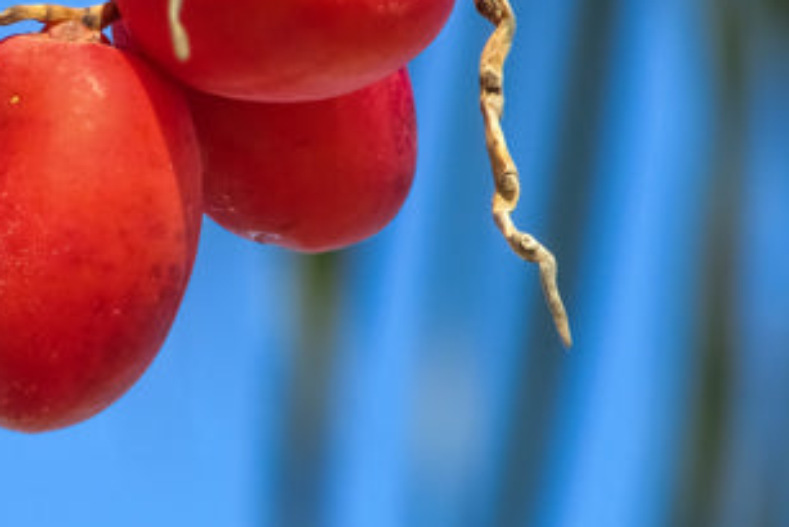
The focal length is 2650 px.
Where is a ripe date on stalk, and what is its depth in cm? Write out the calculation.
Pixel: (57, 224)
Edges: (32, 430), (83, 29)
Apparent size = sqrt((83 - 32)^2 + (430 - 29)^2) = 404 px
Real size ≈ 3.6 cm
Depth = focal length * real size / apparent size = 2650 * 3.6 / 404 = 23.6 cm
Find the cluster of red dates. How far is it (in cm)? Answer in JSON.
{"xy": [186, 132], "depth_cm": 24.5}
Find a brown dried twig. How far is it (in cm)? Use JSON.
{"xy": [55, 16], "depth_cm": 25.3}
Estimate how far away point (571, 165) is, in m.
0.229
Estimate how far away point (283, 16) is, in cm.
23.9
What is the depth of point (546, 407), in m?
0.221
